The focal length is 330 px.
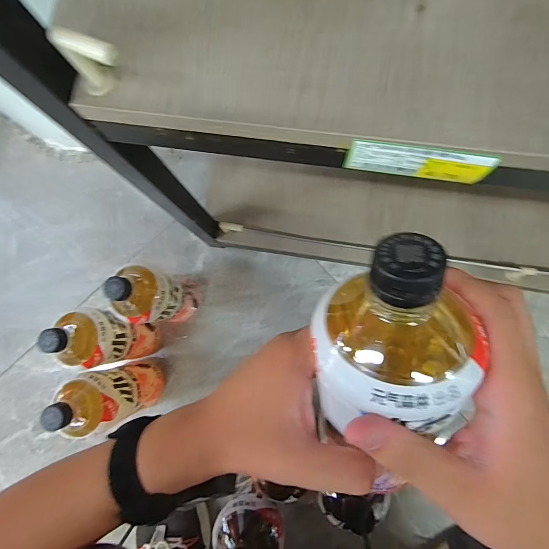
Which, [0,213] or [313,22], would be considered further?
[0,213]

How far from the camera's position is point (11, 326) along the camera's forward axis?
2.028 ft

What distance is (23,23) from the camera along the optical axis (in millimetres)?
178

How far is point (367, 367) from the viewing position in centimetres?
15.2

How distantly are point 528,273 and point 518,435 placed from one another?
0.41 meters

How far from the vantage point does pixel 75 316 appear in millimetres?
455

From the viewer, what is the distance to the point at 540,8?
0.20 m

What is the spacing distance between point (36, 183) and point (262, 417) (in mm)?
716

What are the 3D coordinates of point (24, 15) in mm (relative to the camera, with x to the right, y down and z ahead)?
(-133, -138, 178)

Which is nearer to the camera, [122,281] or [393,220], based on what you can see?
[122,281]

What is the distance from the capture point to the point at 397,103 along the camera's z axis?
0.20 meters

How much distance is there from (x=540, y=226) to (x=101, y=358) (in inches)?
26.73

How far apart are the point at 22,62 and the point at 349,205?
0.45 metres

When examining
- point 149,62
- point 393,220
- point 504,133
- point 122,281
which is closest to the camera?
point 504,133

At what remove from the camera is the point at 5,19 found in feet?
0.55

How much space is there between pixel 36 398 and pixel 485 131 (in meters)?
0.76

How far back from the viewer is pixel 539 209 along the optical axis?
0.52m

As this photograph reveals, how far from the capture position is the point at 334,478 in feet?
0.63

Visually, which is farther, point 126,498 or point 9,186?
point 9,186

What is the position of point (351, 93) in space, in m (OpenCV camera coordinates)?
(0.046, -0.107, 0.199)

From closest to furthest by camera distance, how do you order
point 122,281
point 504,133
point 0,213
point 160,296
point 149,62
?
point 504,133 < point 149,62 < point 122,281 < point 160,296 < point 0,213

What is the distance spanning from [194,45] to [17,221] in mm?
639

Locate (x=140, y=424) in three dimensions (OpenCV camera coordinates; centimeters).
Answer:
(-9.9, 11.1, 24.7)
